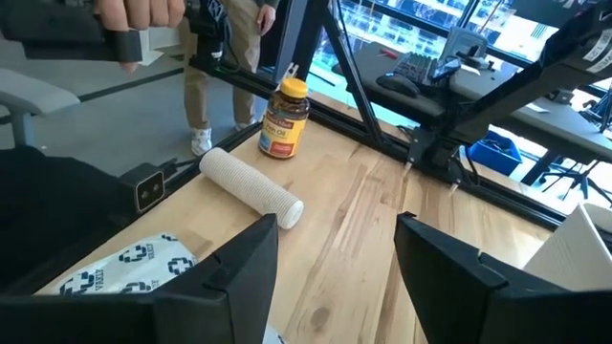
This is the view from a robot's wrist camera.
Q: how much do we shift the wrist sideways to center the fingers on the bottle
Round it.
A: Left 0.05 metres.
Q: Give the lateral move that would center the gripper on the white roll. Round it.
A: Left 0.12 metres.
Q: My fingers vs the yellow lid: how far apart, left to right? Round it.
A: Left 0.04 metres.
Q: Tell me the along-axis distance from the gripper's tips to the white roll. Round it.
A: 0.31 metres.
